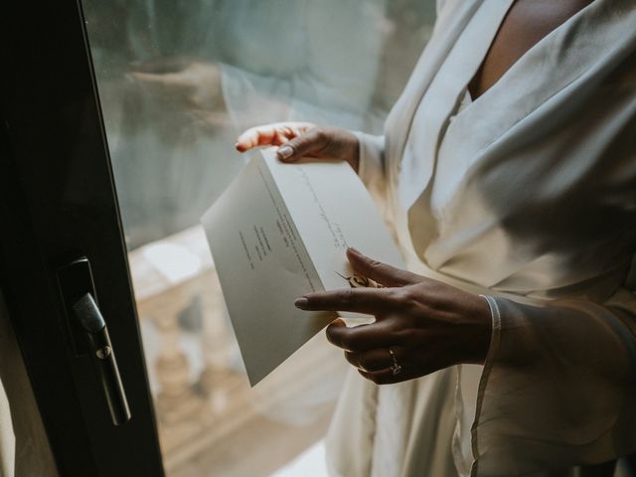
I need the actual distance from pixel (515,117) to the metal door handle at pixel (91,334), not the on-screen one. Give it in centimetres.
The distance from pixel (515,117) to the metal door handle at pixel (91,334) is 43.8 centimeters.
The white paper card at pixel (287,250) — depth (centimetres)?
As far as I can tell, the white paper card at pixel (287,250) is 67.7 centimeters from the camera.
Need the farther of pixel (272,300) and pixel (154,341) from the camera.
Ranking pixel (272,300) and pixel (154,341) by depth, the farther comes out as pixel (154,341).
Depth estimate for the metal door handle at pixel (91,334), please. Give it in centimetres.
The z-distance from the camera to the metal door handle at pixel (91,334) is 65.2 centimeters.
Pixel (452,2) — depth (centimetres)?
The depth of pixel (452,2) is 82.5 centimeters.
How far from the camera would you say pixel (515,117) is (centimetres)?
Measured from the camera, pixel (515,117) is 71.7 centimeters away.
